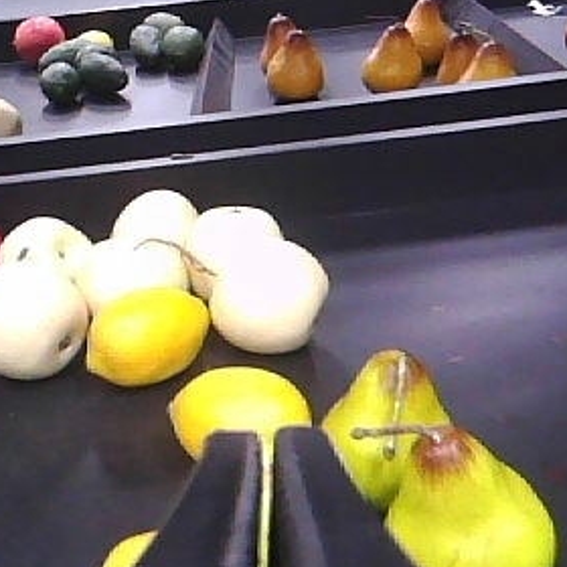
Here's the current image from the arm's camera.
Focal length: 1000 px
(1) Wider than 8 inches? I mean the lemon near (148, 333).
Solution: no
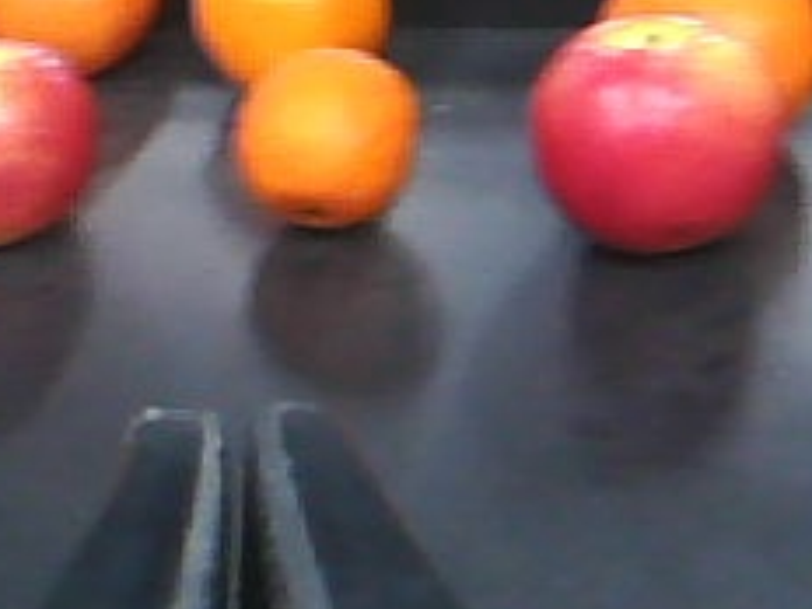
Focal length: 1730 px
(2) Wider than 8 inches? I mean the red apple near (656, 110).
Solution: no
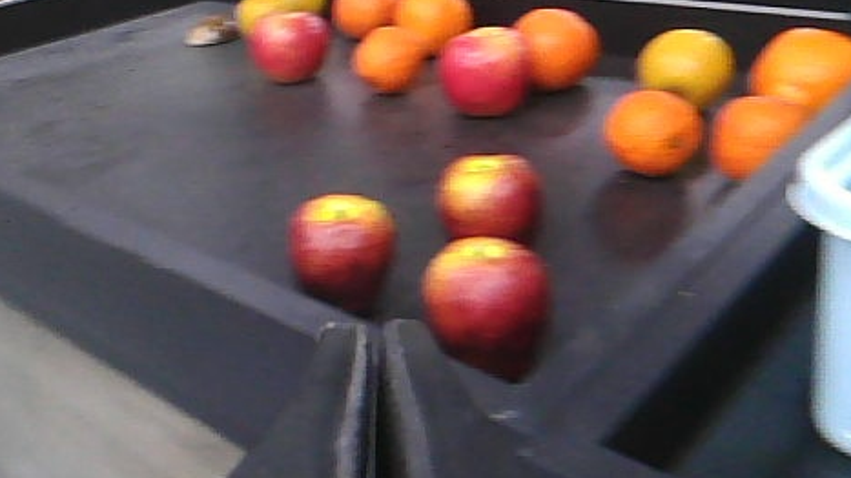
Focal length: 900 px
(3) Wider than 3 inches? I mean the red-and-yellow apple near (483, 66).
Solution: yes
